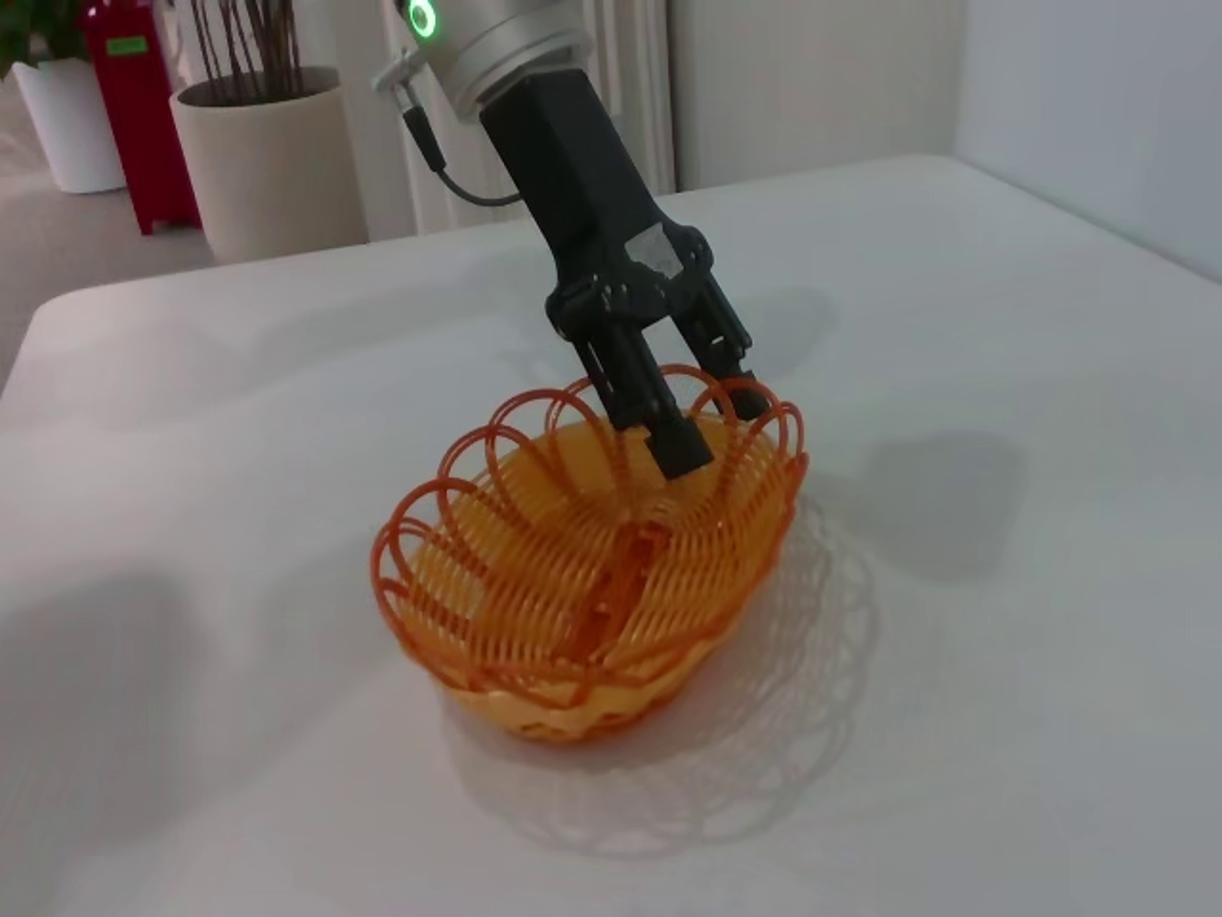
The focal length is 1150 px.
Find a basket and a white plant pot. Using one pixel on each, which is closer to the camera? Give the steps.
Basket: pixel (569, 583), depth ≈ 38.0 cm
White plant pot: pixel (62, 90), depth ≈ 248.9 cm
Depths: 38.0 < 248.9
Answer: basket
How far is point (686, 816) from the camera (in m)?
0.314
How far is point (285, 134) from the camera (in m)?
1.894
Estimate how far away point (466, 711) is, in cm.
35.6
